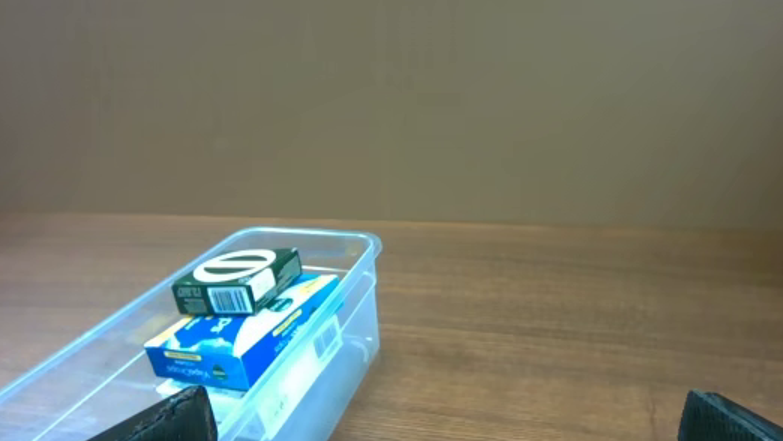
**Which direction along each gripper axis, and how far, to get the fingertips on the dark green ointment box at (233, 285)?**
Left by 15.5 cm, then down by 9.7 cm, then forward by 21.1 cm.

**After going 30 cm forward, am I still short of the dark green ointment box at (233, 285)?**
No.

